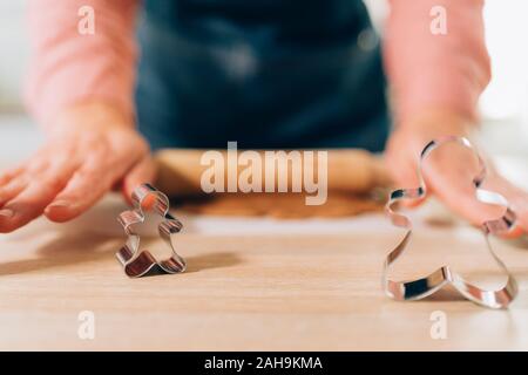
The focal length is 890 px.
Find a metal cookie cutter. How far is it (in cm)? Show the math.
Pixel: (446, 271)
Endpoints: (442, 137), (460, 293)
Size in pixels = sqrt((460 - 442)**2 + (293 - 137)**2) = 157 px
Physical size ~ 11.7 cm
Distance from the camera = focal length * physical size / size in pixels = 890 * 11.7 / 157 = 66.3 cm
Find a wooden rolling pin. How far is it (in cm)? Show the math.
Pixel: (338, 170)
Endpoints: (160, 170), (385, 170)
Size in pixels = 385 - 160 = 225 px
Physical size ~ 23.3 cm
Distance from the camera = focal length * physical size / size in pixels = 890 * 23.3 / 225 = 92.2 cm
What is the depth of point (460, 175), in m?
0.818
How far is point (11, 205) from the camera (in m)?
0.747
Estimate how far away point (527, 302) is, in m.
0.660
